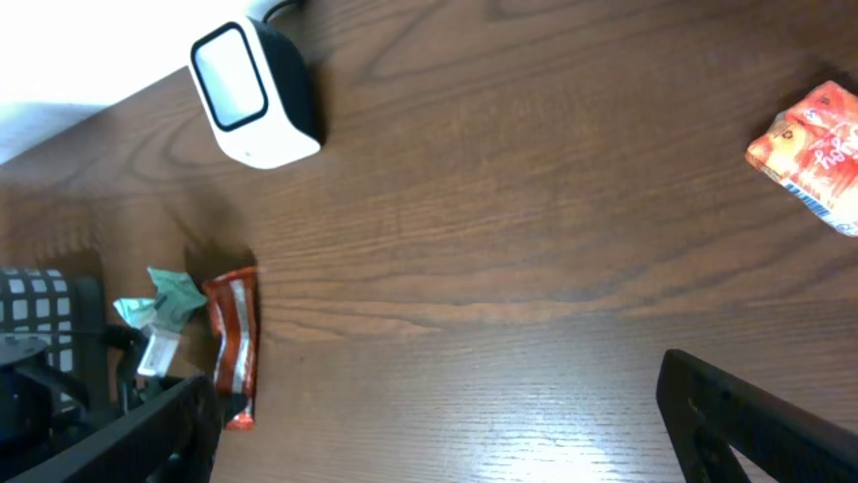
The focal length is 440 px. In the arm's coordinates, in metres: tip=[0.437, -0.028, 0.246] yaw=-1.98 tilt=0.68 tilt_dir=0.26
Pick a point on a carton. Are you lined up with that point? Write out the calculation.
Carton: pixel (811, 148)
Spot straight below the gripper: (580, 314)
Error right in the image ≈ 0.129 m
Error up in the image ≈ 0.099 m
Image right, in the arm's axes = (cos(yaw), sin(yaw)) = (cos(-1.98), sin(-1.98)) = (-0.398, -0.917)
Image up, in the arm's axes = (-sin(yaw), cos(yaw)) = (0.917, -0.398)
Move = error right × image right + error up × image up = 0.129 × (-0.398, -0.917) + 0.099 × (0.917, -0.398) = (0.039, -0.158) m
New position = tip + move = (0.437, -0.028) + (0.039, -0.158) = (0.476, -0.186) m
Length of the move = √(0.039² + (-0.158)²) = 0.163 m
Lined up (within 0.02 m)? 0.163 ≥ 0.02, so no
